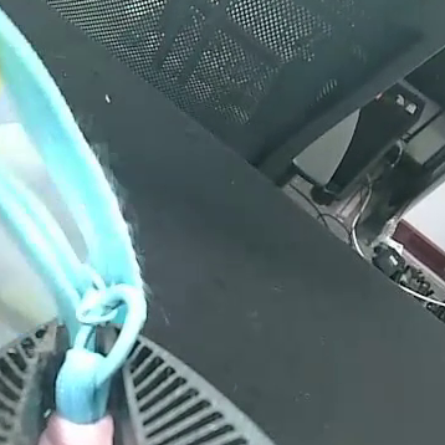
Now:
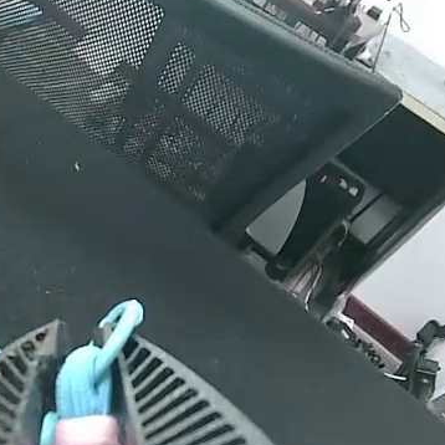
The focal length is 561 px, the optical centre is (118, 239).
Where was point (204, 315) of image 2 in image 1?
[245, 262]
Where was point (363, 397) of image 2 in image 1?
[418, 348]
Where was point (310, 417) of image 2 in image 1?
[359, 371]
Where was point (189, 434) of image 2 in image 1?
on the gripper
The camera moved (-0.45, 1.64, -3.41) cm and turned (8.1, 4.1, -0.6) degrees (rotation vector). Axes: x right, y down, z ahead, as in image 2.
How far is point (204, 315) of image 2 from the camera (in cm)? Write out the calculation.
In image 1: (245, 262)
Lens distortion: small
Without the rotation = (245, 262) rotated by (-8.1, -4.1, 0.6) degrees = (204, 343)
Disparity in y = 343 - 315 = 28 px
Pixels from centre = 343 - 239 = 104 px
Depth = (focal length * move down - pixels from centre * move ahead) / disparity = (561 * 1.64 - 104 * (-3.41)) / 28 = (920.04 - (-354.64)) / 28 = 1274.68 / 28 = 45.5 cm
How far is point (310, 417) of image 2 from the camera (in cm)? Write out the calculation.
In image 1: (359, 371)
Lens distortion: small
Without the rotation = (359, 371) rotated by (-8.1, -4.1, 0.6) degrees = (320, 456)
Disparity in y = 456 - 417 = 39 px
Pixels from centre = 456 - 239 = 217 px
Depth = (focal length * move down - pixels from centre * move ahead) / disparity = (561 * 1.64 - 217 * (-3.41)) / 39 = (920.04 - (-739.97)) / 39 = 1660.01 / 39 = 42.6 cm
